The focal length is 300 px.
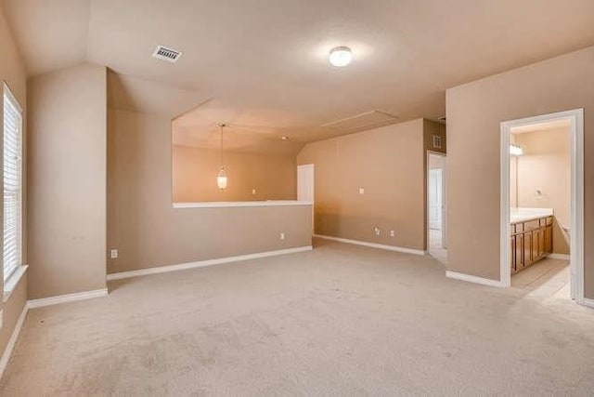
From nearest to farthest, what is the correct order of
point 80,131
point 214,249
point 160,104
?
1. point 80,131
2. point 160,104
3. point 214,249

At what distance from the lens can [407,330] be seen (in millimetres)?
2621

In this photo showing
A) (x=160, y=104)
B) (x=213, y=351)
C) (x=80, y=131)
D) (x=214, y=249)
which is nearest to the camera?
(x=213, y=351)

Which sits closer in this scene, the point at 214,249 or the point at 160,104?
the point at 160,104

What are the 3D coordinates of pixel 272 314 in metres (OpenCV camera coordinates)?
(-0.24, 1.14, 2.97)

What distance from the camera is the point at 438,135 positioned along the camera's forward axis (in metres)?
6.16

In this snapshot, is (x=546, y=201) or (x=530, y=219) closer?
(x=530, y=219)

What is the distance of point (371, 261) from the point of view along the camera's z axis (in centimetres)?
525

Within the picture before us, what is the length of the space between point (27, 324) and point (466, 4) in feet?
15.1

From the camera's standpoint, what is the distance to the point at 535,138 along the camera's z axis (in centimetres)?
577

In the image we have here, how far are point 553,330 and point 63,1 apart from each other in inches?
185

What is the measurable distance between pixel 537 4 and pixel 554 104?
1463 millimetres

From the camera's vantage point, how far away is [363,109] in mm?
5184

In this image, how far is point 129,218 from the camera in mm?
4504

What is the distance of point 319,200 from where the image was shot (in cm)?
812

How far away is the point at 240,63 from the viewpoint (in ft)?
11.1

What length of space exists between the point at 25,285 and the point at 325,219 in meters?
6.05

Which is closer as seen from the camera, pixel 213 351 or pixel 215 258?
pixel 213 351

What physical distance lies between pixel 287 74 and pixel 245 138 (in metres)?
3.71

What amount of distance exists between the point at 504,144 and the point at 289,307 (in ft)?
10.6

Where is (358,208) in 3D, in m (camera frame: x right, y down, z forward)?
(1.44, 0.24, 7.05)

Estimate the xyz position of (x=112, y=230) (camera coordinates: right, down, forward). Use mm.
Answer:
(-2666, 457, 4383)

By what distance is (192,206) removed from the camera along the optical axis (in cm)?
502
